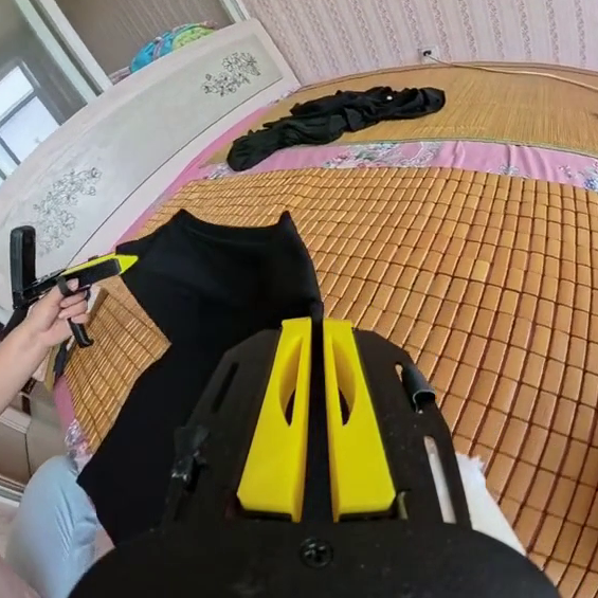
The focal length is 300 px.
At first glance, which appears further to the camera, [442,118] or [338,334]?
[442,118]

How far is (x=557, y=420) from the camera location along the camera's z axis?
18.7 cm

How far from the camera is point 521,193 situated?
1.181 ft

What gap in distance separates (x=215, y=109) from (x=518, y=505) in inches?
58.97

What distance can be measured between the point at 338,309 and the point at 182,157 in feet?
3.527

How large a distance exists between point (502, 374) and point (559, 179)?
367mm

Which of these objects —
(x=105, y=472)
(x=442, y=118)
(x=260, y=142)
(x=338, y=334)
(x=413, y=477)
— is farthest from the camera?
(x=260, y=142)

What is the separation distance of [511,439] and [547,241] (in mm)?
257

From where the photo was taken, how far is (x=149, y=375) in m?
0.443

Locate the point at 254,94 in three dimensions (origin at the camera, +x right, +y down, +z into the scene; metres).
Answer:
(-0.223, -0.975, 1.232)

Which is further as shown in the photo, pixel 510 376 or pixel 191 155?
pixel 191 155

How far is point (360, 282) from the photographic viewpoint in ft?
1.264

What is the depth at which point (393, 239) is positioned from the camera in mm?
405

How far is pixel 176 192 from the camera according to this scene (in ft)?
3.311

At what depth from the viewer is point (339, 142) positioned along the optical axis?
0.704m

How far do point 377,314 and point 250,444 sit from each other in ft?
0.980

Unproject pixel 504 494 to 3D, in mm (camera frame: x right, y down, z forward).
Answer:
(171, 162, 176)

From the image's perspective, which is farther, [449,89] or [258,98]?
[258,98]

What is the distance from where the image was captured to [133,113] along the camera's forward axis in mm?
918

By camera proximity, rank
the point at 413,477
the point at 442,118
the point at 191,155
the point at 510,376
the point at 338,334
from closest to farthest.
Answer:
the point at 413,477, the point at 338,334, the point at 510,376, the point at 442,118, the point at 191,155

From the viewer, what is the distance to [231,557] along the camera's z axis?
1.57 inches

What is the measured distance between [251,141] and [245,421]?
95.2 centimetres

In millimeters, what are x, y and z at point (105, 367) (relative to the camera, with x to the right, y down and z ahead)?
(-409, 137, 539)
